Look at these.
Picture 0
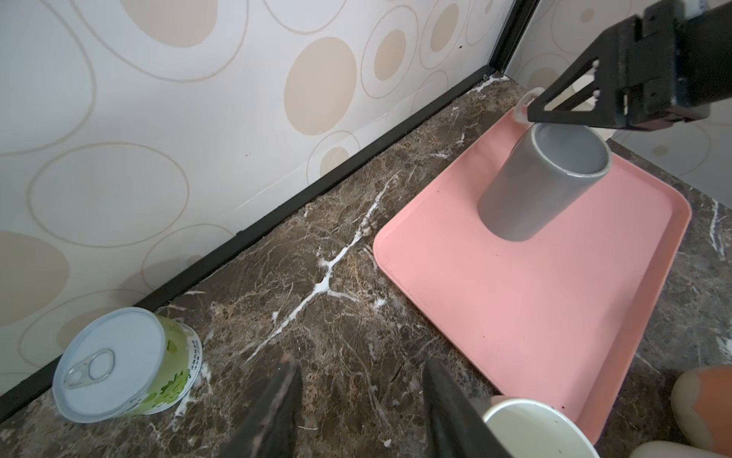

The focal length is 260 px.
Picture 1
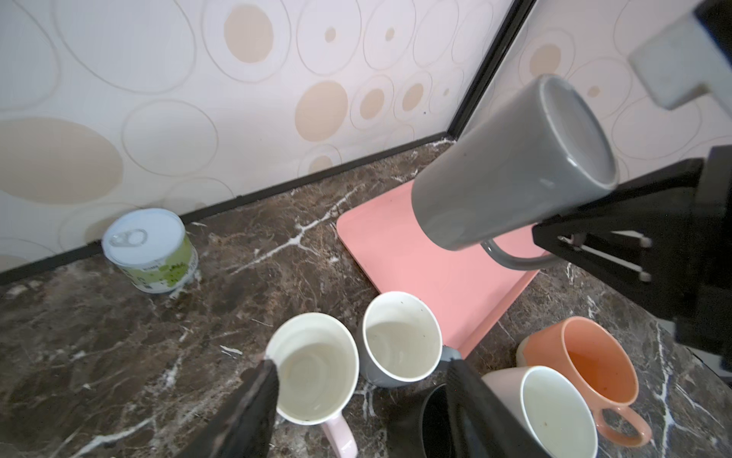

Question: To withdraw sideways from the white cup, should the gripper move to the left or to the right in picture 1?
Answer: Left

